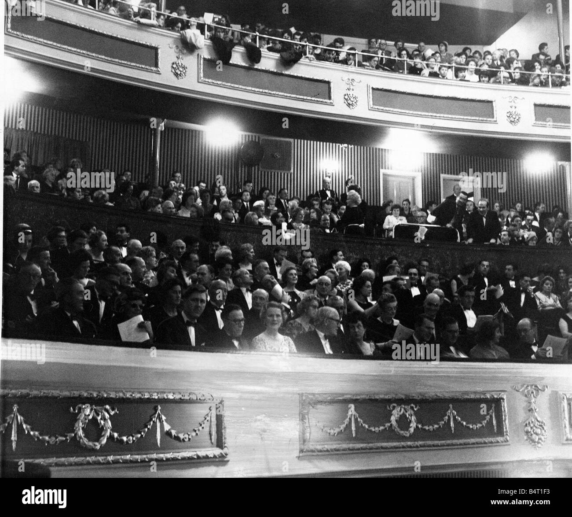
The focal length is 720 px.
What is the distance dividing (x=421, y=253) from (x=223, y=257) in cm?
164

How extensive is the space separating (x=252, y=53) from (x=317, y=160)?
1282mm

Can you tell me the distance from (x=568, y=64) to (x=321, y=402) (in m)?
4.27

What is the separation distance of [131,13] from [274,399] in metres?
3.08

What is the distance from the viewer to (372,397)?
404 cm

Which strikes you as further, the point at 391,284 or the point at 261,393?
the point at 391,284

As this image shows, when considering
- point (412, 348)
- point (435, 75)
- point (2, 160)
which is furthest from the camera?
point (435, 75)

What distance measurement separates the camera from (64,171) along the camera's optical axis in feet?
14.1

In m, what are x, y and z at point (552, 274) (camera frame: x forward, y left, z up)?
(4.96, -1.83, -0.11)

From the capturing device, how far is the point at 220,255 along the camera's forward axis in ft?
13.6

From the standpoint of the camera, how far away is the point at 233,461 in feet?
12.1

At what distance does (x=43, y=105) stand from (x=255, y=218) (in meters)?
1.92

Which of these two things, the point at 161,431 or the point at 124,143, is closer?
the point at 161,431

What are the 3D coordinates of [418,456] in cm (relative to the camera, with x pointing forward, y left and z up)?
(405, -74, -111)

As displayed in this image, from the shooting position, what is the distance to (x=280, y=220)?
4805 millimetres

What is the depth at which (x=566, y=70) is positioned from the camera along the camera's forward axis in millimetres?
6527

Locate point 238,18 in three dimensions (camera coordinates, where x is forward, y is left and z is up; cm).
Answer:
(576, 38, 191)

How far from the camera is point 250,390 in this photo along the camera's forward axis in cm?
380

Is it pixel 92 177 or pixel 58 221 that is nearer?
pixel 58 221

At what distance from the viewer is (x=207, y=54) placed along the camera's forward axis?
5.56m

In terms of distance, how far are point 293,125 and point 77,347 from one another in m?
3.33

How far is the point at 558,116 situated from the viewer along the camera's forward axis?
21.6 ft

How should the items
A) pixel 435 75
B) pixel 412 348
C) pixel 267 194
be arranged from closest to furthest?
pixel 412 348, pixel 267 194, pixel 435 75
